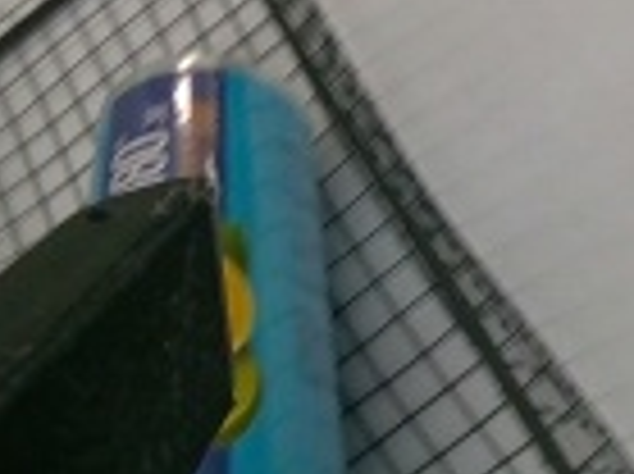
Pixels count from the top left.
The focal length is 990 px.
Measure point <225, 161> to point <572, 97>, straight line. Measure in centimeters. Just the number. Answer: 9.7
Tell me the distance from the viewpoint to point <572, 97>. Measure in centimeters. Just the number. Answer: 27.7
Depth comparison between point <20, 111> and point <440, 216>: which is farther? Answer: point <20, 111>
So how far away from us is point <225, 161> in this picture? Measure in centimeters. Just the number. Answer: 27.2
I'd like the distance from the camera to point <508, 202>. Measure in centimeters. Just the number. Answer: 28.0
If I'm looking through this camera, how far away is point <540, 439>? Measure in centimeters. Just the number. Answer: 21.6
